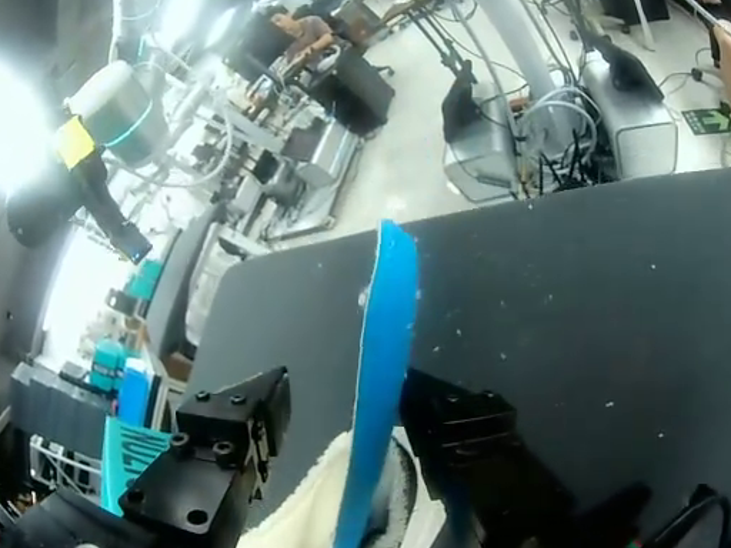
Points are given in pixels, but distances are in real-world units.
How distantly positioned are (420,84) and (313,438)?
89.02 inches

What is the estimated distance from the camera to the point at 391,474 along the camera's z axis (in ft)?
0.413

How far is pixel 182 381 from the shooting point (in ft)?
3.389

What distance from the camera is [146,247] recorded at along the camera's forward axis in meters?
0.183

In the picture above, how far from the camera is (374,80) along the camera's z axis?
6.226 ft

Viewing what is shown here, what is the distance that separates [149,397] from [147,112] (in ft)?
3.769

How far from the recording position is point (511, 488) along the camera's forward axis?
51 mm

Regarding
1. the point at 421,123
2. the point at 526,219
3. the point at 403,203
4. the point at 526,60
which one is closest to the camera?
the point at 526,219

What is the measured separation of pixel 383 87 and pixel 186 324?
2039mm

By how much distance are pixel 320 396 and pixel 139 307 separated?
5.405 metres

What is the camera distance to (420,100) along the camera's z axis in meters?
1.768

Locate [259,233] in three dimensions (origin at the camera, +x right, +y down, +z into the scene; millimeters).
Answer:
(-965, -369, 2613)

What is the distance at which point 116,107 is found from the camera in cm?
25.4

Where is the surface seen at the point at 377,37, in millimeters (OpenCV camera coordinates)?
(219, -3052, 3036)

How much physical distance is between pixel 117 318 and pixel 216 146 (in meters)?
3.603

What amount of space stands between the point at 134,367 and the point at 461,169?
5.270 ft

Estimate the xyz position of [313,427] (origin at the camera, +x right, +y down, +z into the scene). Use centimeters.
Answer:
(-4.5, 13.8, 24.4)

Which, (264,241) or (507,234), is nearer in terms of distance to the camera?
(507,234)

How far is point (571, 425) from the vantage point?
0.117 meters

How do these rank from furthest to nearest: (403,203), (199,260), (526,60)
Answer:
1. (403,203)
2. (199,260)
3. (526,60)

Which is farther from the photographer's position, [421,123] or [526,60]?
[421,123]

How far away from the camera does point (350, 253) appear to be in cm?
31.5

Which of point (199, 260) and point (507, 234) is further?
point (199, 260)
